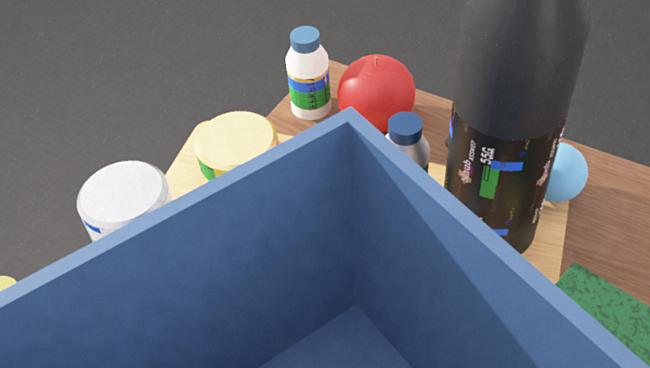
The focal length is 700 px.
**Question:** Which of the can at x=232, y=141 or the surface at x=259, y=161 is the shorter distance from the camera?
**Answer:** The surface at x=259, y=161.

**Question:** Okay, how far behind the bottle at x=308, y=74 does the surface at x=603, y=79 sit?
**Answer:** About 140.5 cm.

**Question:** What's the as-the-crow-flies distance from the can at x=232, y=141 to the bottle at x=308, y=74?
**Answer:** About 10.6 cm.

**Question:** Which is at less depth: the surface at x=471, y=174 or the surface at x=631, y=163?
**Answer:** The surface at x=471, y=174.

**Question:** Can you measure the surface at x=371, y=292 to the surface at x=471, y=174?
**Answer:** About 12.4 cm.

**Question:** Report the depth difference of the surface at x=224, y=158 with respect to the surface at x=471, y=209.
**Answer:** About 10.1 cm.

